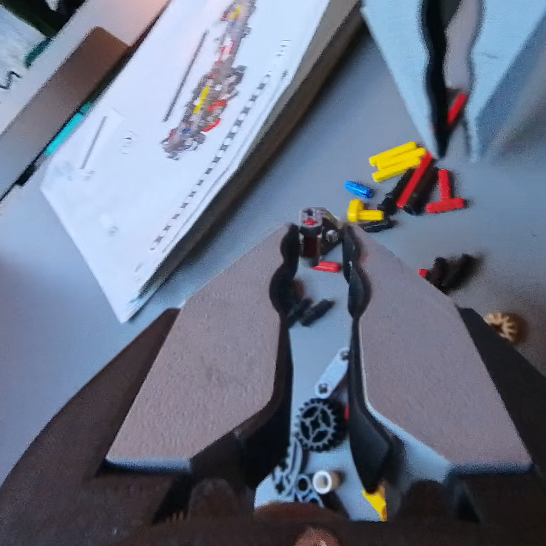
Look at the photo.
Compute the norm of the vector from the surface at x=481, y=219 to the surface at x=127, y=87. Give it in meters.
~0.302 m
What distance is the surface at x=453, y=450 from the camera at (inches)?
~2.5 in
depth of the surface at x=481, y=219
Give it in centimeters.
~16.4 cm
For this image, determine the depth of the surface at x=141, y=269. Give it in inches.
~9.9 in
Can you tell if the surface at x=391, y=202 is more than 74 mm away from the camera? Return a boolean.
True
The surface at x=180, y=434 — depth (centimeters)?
~7.1 cm
